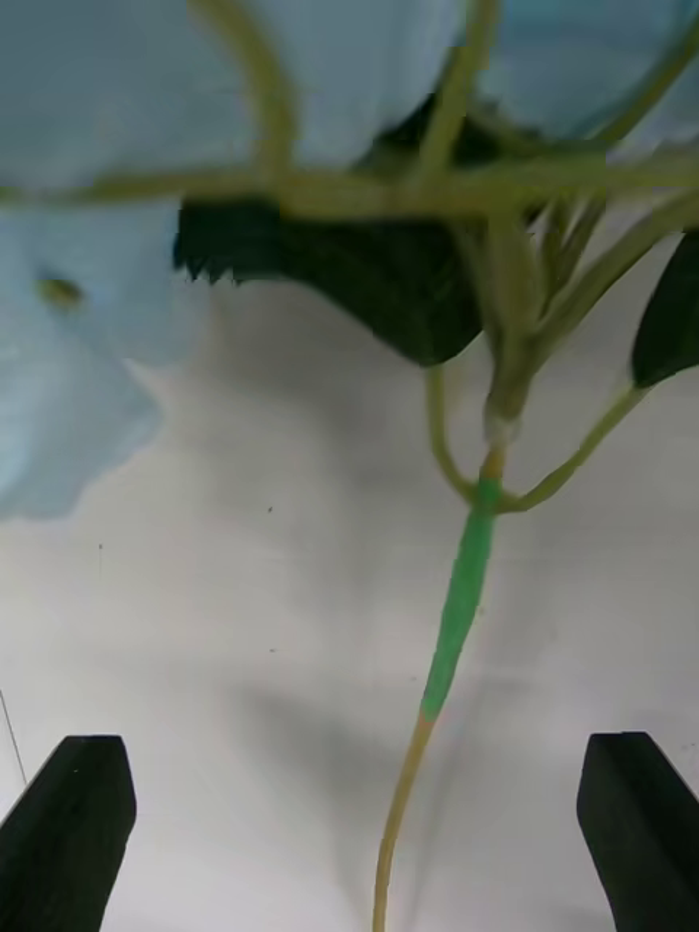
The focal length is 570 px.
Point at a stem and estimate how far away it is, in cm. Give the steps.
Location: (629, 399)
Edge pixels: (505, 512), (641, 400)
Size in the image = √((641 - 505)² + (512 - 400)²) = 176 px
Actual size ≈ 3.0 cm
Depth = focal length · actual size / size in the image = 570 · 3.0 / 176 = 9.7 cm
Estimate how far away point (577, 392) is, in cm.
9.6
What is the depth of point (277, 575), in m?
0.12
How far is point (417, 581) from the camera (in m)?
0.12
